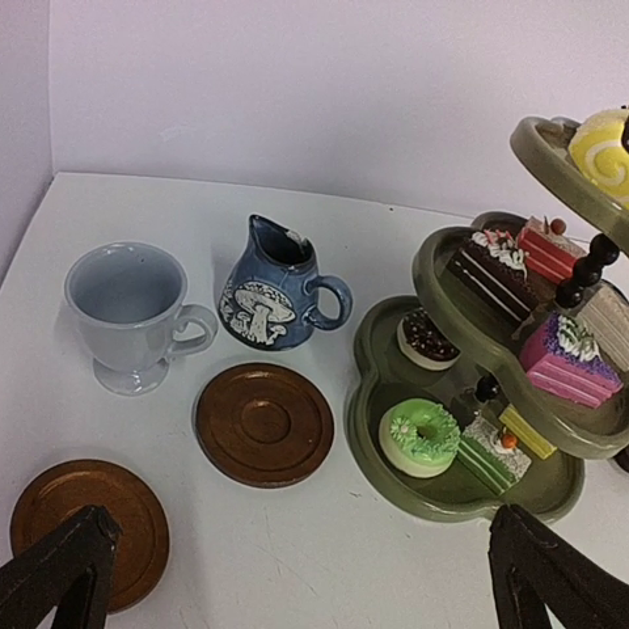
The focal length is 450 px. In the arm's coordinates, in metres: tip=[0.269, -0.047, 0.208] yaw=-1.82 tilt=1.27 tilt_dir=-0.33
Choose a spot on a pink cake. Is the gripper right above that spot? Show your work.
Pink cake: at (568, 362)
Going straight down, the gripper lands at: (221, 620)
Offset right in the picture ≈ 0.182 m
Offset up in the picture ≈ 0.123 m
Picture right, in the arm's axes = (cos(yaw), sin(yaw)) = (cos(-1.82), sin(-1.82)) = (-0.247, -0.969)
Picture up, in the arm's axes = (-sin(yaw), cos(yaw)) = (0.969, -0.247)
Move = offset right × picture right + offset up × picture up = 0.182 × (-0.247, -0.969) + 0.123 × (0.969, -0.247) = (0.074, -0.207) m
Goal = tip + move = (0.269, -0.047) + (0.074, -0.207) = (0.343, -0.254) m
Length of the move = √(0.074² + (-0.207)²) = 0.220 m
Lined up (within 0.02 m)? 0.220 ≥ 0.02, so no
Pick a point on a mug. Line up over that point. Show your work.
Mug: at (127, 308)
Going straight down, the gripper lands at: (221, 620)
Offset right in the picture ≈ -0.103 m
Offset up in the picture ≈ 0.211 m
Picture right, in the arm's axes = (cos(yaw), sin(yaw)) = (cos(-1.82), sin(-1.82)) = (-0.247, -0.969)
Picture up, in the arm's axes = (-sin(yaw), cos(yaw)) = (0.969, -0.247)
Move = offset right × picture right + offset up × picture up = -0.103 × (-0.247, -0.969) + 0.211 × (0.969, -0.247) = (0.230, 0.048) m
Goal = tip + move = (0.269, -0.047) + (0.230, 0.048) = (0.499, 0.001) m
Length of the move = √(0.230² + 0.048²) = 0.235 m
Already lined up (within 0.02 m)? 0.235 ≥ 0.02, so no
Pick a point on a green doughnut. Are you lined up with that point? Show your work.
Green doughnut: at (419, 434)
Going straight down, the gripper lands at: (221, 620)
Offset right in the picture ≈ 0.148 m
Offset up in the picture ≈ 0.153 m
Picture right, in the arm's axes = (cos(yaw), sin(yaw)) = (cos(-1.82), sin(-1.82)) = (-0.247, -0.969)
Picture up, in the arm's axes = (-sin(yaw), cos(yaw)) = (0.969, -0.247)
Move = offset right × picture right + offset up × picture up = 0.148 × (-0.247, -0.969) + 0.153 × (0.969, -0.247) = (0.112, -0.181) m
Goal = tip + move = (0.269, -0.047) + (0.112, -0.181) = (0.381, -0.228) m
Length of the move = √(0.112² + (-0.181)²) = 0.213 m
Lined up (within 0.02 m)? 0.213 ≥ 0.02, so no
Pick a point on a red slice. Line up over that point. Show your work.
Red slice: at (549, 247)
Going straight down, the gripper lands at: (221, 620)
Offset right in the picture ≈ 0.226 m
Offset up in the picture ≈ 0.251 m
Picture right, in the arm's axes = (cos(yaw), sin(yaw)) = (cos(-1.82), sin(-1.82)) = (-0.247, -0.969)
Picture up, in the arm's axes = (-sin(yaw), cos(yaw)) = (0.969, -0.247)
Move = offset right × picture right + offset up × picture up = 0.226 × (-0.247, -0.969) + 0.251 × (0.969, -0.247) = (0.187, -0.281) m
Goal = tip + move = (0.269, -0.047) + (0.187, -0.281) = (0.456, -0.328) m
Length of the move = √(0.187² + (-0.281)²) = 0.338 m
Already lined up (within 0.02 m)? 0.338 ≥ 0.02, so no
